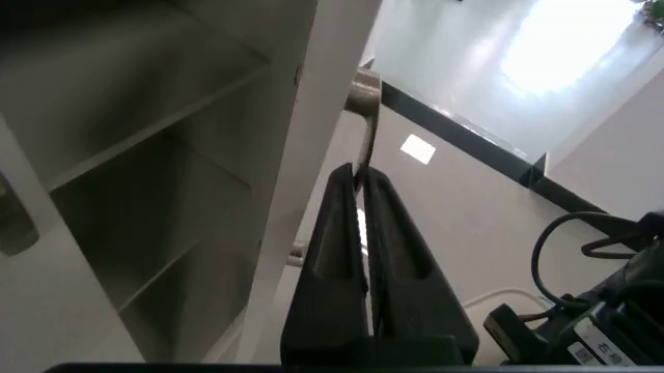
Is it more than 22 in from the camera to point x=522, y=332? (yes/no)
no
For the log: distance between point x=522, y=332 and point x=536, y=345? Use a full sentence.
distance from point x=522, y=332 to point x=536, y=345 is roughly 0.5 in
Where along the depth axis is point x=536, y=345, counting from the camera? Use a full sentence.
Measured from the camera, point x=536, y=345 is 9.6 in away.
